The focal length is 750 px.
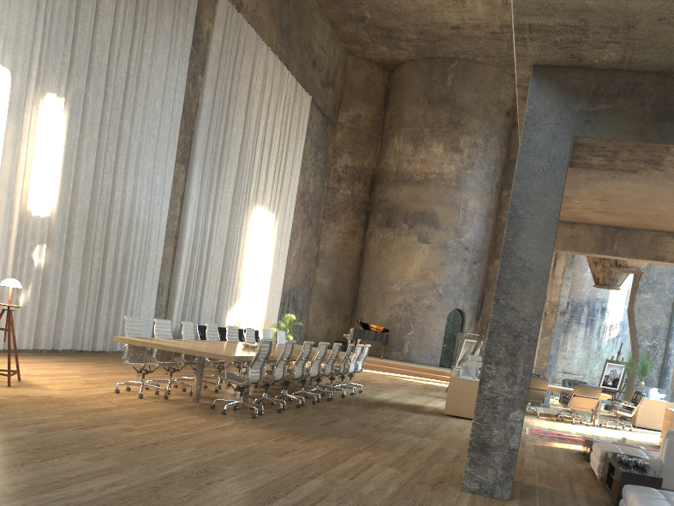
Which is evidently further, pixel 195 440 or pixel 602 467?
pixel 602 467

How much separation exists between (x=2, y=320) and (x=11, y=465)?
7841 millimetres

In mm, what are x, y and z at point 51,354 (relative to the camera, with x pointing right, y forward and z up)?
(-5199, 13537, -1841)

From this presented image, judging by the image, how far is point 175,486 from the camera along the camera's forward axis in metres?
5.22

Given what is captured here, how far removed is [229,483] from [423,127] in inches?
972

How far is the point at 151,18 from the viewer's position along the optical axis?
16.1 meters

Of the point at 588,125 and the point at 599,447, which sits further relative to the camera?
the point at 599,447

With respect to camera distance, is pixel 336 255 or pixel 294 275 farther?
pixel 336 255

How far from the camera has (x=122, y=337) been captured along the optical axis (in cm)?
938

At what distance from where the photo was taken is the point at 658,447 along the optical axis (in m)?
13.6

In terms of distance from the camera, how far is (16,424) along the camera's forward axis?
6625 millimetres

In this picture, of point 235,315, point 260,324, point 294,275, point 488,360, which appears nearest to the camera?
point 488,360

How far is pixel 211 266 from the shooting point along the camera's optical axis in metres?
20.0

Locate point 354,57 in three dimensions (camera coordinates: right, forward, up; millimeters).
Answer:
(677, 30451, 7330)

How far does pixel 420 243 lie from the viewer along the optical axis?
28.5 meters

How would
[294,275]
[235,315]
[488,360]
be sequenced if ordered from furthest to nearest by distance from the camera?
[294,275] → [235,315] → [488,360]

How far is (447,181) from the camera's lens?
28617mm

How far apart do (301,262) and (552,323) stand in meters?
10.7

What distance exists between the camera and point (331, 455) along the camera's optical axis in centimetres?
751

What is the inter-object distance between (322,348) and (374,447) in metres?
3.87

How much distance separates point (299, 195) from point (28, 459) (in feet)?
71.1

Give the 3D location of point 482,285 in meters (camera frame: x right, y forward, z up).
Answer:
(5.61, 29.28, -1.27)

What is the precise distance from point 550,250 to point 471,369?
15920mm
